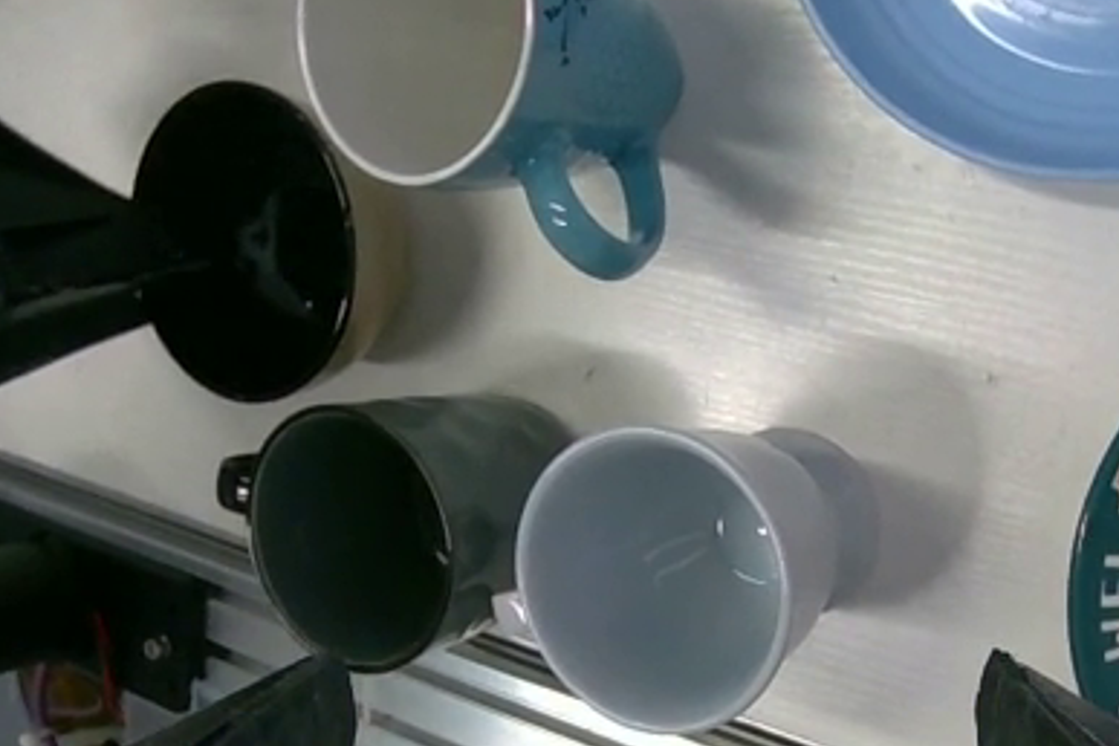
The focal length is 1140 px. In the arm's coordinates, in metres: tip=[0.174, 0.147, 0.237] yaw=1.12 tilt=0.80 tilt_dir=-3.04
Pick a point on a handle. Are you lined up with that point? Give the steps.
Handle: at (608, 258)
Going straight down, the gripper lands at: (1050, 464)
Error right in the picture ≈ -0.107 m
Error up in the picture ≈ 0.060 m
Picture right, in the arm's axes = (cos(yaw), sin(yaw)) = (cos(1.12), sin(1.12)) = (0.436, 0.900)
Picture up, in the arm's axes = (-sin(yaw), cos(yaw)) = (-0.900, 0.436)
Move = error right × picture right + error up × picture up = -0.107 × (0.436, 0.900) + 0.060 × (-0.900, 0.436) = (-0.101, -0.070) m
Target = tip + move = (0.174, 0.147) + (-0.101, -0.070) = (0.073, 0.077) m
Length of the move = √((-0.101)² + (-0.070)²) = 0.123 m
Lined up (within 0.02 m)? 0.123 ≥ 0.02, so no
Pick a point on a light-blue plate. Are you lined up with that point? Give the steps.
Light-blue plate: at (1077, 15)
Going straight down, the gripper lands at: (1050, 464)
Error right in the picture ≈ 0.001 m
Error up in the picture ≈ 0.126 m
Picture right, in the arm's axes = (cos(yaw), sin(yaw)) = (cos(1.12), sin(1.12)) = (0.436, 0.900)
Picture up, in the arm's axes = (-sin(yaw), cos(yaw)) = (-0.900, 0.436)
Move = error right × picture right + error up × picture up = 0.001 × (0.436, 0.900) + 0.126 × (-0.900, 0.436) = (-0.113, 0.056) m
Target = tip + move = (0.174, 0.147) + (-0.113, 0.056) = (0.061, 0.203) m
Length of the move = √((-0.113)² + 0.056²) = 0.126 m
Lined up (within 0.02 m)? 0.126 ≥ 0.02, so no
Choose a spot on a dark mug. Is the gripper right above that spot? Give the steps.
Dark mug: at (383, 504)
Going straight down, the gripper lands at: (1050, 464)
Error right in the picture ≈ -0.233 m
Error up in the picture ≈ -0.026 m
Picture right, in the arm's axes = (cos(yaw), sin(yaw)) = (cos(1.12), sin(1.12)) = (0.436, 0.900)
Picture up, in the arm's axes = (-sin(yaw), cos(yaw)) = (-0.900, 0.436)
Move = error right × picture right + error up × picture up = -0.233 × (0.436, 0.900) + (-0.026) × (-0.900, 0.436) = (-0.078, -0.221) m
Target = tip + move = (0.174, 0.147) + (-0.078, -0.221) = (0.096, -0.074) m
Length of the move = √((-0.078)² + (-0.221)²) = 0.234 m
Lined up (within 0.02 m)? 0.234 ≥ 0.02, so no
